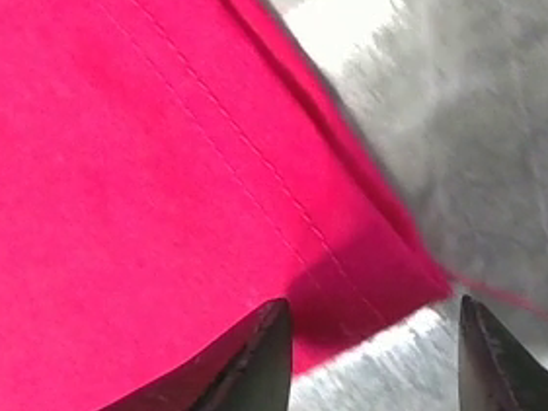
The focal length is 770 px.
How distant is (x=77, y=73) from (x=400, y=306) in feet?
0.25

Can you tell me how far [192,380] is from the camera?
10.5 centimetres

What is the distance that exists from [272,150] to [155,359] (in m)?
0.06

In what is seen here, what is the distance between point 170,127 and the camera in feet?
0.50

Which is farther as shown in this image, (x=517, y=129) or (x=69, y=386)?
(x=69, y=386)

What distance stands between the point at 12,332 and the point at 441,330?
3.91 inches

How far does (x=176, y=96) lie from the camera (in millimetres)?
148

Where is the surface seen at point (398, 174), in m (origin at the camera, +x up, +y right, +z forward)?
(0.006, 0.023, 0.141)

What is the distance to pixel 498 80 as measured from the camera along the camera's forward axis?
0.13m

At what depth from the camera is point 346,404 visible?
16.4 centimetres

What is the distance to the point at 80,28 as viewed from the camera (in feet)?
0.49

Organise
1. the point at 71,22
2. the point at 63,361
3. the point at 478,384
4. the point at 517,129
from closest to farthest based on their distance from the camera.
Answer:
the point at 478,384, the point at 517,129, the point at 71,22, the point at 63,361

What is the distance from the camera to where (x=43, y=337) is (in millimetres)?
183

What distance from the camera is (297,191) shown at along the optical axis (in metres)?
0.15

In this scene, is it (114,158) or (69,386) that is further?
(69,386)

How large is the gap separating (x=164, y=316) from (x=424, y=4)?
8.5 centimetres

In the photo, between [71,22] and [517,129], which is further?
[71,22]

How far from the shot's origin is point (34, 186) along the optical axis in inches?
6.61

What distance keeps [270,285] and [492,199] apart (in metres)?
0.05

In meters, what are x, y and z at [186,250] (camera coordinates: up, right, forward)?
(-0.009, -0.017, 0.160)

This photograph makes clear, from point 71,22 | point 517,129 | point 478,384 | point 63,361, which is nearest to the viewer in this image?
point 478,384

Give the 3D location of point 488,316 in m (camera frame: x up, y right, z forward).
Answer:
(-0.020, 0.038, 0.131)
